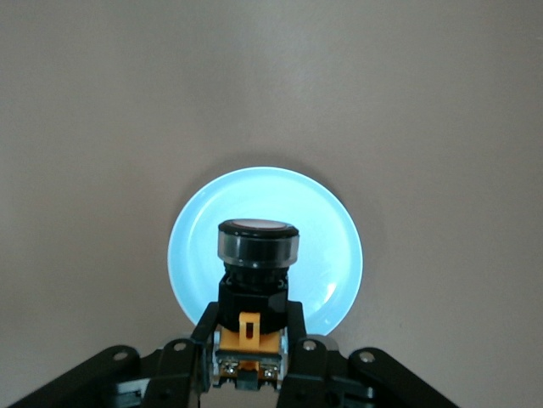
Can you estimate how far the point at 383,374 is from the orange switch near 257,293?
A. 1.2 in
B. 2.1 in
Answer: B. 2.1 in
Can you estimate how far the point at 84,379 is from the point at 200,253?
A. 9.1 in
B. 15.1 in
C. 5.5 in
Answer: A. 9.1 in
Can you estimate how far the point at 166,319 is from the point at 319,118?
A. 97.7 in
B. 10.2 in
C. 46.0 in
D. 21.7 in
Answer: B. 10.2 in
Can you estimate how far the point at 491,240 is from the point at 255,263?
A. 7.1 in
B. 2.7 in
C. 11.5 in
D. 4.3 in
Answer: C. 11.5 in
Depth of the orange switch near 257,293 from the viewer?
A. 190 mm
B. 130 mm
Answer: B. 130 mm
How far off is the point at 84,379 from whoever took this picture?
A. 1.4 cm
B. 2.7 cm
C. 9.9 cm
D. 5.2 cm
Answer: C. 9.9 cm
